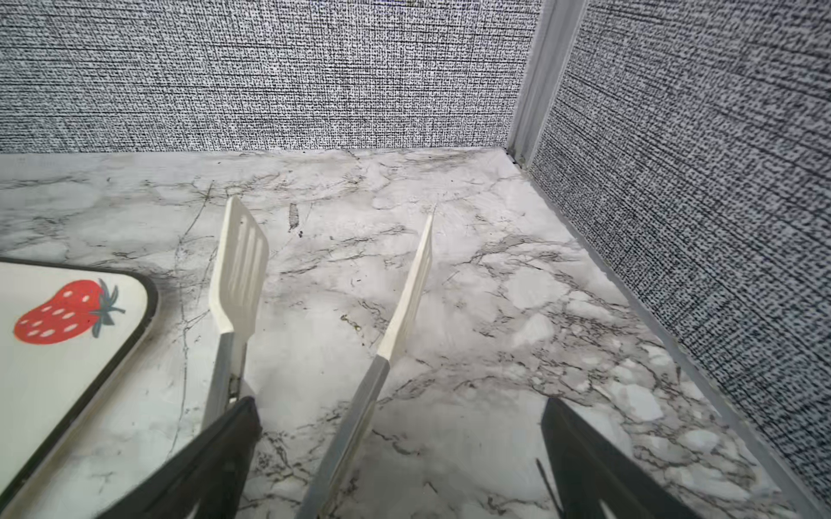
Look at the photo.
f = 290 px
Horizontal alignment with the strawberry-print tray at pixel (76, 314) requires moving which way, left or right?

Left

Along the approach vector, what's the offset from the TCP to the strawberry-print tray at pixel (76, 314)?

Roughly 0.103 meters

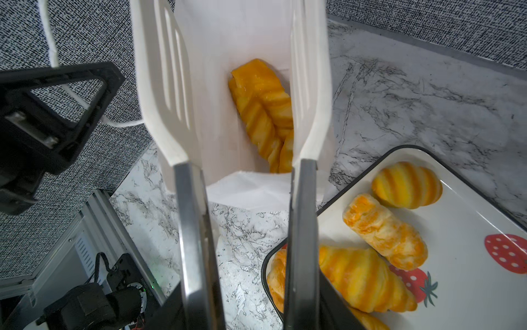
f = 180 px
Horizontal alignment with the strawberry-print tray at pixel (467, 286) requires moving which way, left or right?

Right

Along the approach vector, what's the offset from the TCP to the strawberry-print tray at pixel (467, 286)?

Roughly 0.100 meters

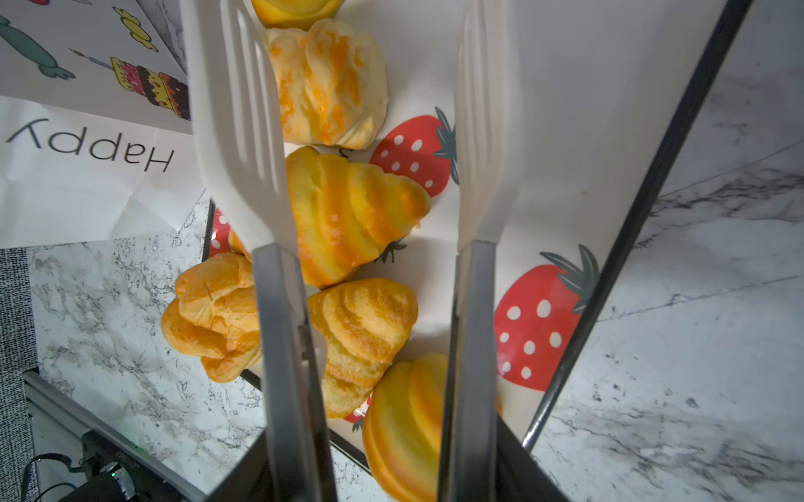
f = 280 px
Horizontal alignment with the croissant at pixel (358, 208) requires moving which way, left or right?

Left

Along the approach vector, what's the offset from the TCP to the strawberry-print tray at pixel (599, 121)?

Roughly 0.084 meters

